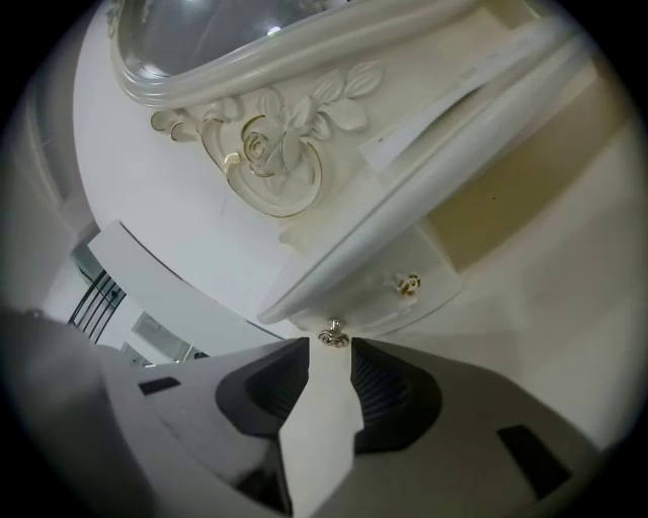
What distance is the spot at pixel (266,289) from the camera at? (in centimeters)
42.8cm
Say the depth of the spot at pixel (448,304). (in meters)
0.088m
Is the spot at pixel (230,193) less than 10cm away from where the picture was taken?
no
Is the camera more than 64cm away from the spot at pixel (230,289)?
no
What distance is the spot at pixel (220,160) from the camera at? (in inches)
6.0in
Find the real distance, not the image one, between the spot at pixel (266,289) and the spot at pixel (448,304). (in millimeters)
433mm
